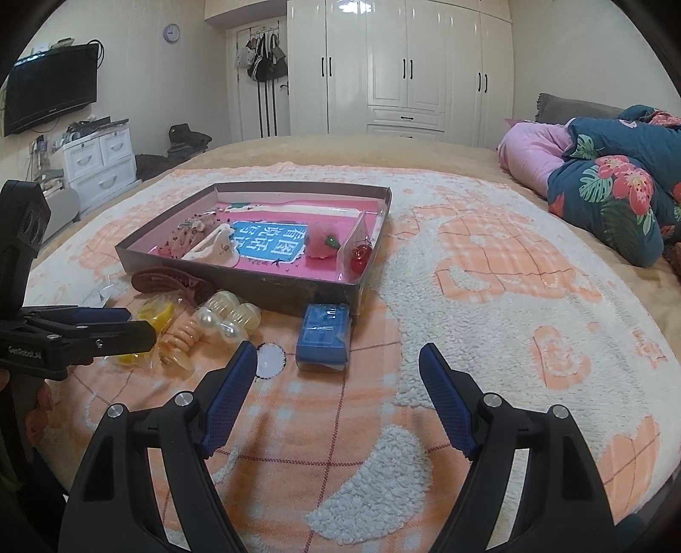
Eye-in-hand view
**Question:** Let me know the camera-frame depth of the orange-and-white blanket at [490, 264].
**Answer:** 25.5 centimeters.

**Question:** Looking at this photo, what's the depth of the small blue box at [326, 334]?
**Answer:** 15.5 centimeters.

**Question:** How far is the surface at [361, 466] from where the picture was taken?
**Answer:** 10.4 centimeters.

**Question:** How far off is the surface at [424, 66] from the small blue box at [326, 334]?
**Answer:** 283.6 centimeters.

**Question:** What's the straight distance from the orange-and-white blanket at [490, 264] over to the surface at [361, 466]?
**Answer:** 24.3 centimeters.

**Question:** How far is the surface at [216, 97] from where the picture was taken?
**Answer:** 234.9 centimeters.

